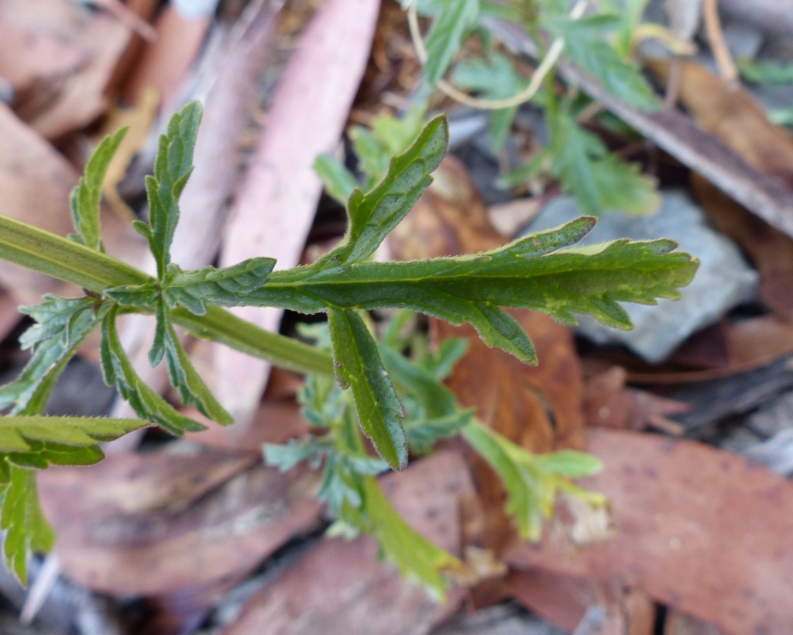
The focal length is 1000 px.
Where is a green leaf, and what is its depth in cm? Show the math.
Position in the image: (499, 283)
Endpoints: (249, 296), (693, 274)
Size in the image = sqrt((693 - 249)**2 + (296 - 274)**2) = 445 px
True size ~ 5.1 cm
Distance = focal length * true size / size in the image = 1000 * 5.1 / 445 = 11.5 cm
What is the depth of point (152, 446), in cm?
19.4
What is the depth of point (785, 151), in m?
0.198
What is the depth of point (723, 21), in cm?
21.8
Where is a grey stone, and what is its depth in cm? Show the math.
Position in the image: (696, 299)
Endpoints: (544, 207), (731, 307)
Size in the image = sqrt((731 - 544)**2 + (307 - 207)**2) = 212 px
True size ~ 4.1 cm
Distance = focal length * true size / size in the image = 1000 * 4.1 / 212 = 19.3 cm
